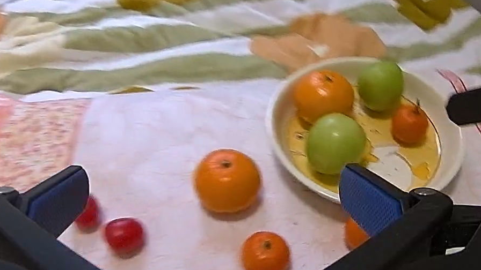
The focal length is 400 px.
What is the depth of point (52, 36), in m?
0.90
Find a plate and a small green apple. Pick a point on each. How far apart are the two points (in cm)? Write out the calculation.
Plate: pixel (406, 167), depth: about 34.4 cm
Small green apple: pixel (334, 141), depth: about 32.7 cm
Offset in the image plane: about 8.6 cm
Depth offset = 34.4 - 32.7 = 1.7 cm
Total distance = sqrt(offset in the image plane^2 + depth offset^2) = sqrt(8.6^2 + 1.7^2) = 8.8 cm
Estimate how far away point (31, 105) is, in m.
0.48
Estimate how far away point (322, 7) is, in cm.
89.5
